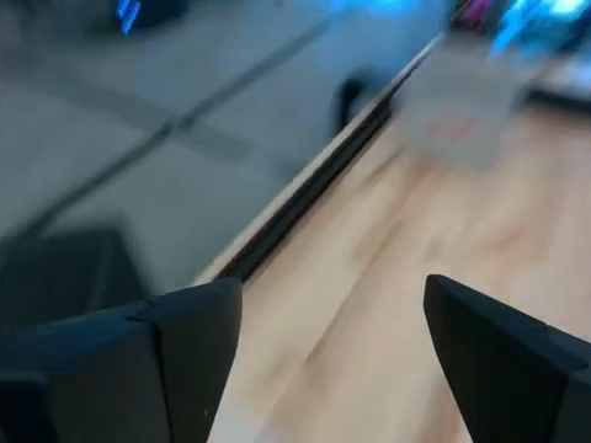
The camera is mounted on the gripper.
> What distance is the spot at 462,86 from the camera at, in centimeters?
64.3 centimeters
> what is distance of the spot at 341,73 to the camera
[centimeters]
258.5 centimeters
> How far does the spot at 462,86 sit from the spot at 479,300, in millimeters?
646 millimeters
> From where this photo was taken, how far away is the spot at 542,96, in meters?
0.618 meters
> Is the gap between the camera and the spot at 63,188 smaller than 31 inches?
no
